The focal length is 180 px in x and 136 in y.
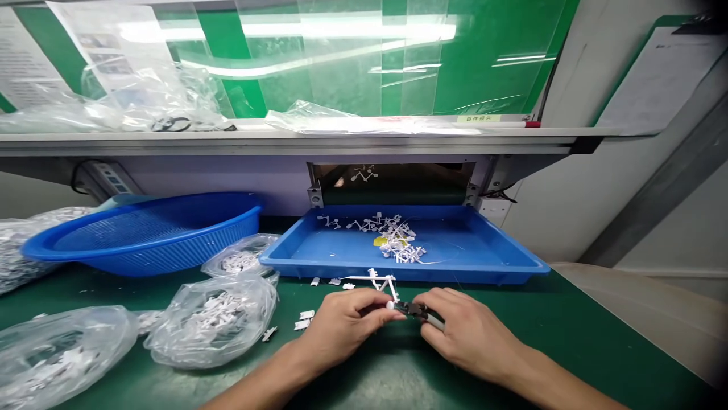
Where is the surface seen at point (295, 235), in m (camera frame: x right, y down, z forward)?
(-0.208, 0.113, 0.495)

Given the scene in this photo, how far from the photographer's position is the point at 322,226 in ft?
2.03

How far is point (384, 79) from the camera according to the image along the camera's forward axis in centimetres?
43.2

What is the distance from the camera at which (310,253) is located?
47.7cm

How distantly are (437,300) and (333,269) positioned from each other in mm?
242

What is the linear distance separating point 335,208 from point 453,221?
0.46 metres

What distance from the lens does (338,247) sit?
50.6cm

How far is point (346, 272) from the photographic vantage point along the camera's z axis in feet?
1.35

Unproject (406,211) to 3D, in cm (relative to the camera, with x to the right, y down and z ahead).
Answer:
(13.8, 3.5, 70.7)

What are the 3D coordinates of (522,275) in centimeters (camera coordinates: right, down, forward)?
(29.3, 18.0, 35.0)

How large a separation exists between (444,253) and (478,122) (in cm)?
45.3

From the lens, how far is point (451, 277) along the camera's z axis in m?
0.35

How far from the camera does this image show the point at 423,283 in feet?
1.26

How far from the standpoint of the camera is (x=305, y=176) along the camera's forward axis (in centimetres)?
64.1

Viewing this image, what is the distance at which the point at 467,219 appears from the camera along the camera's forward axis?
0.64 metres
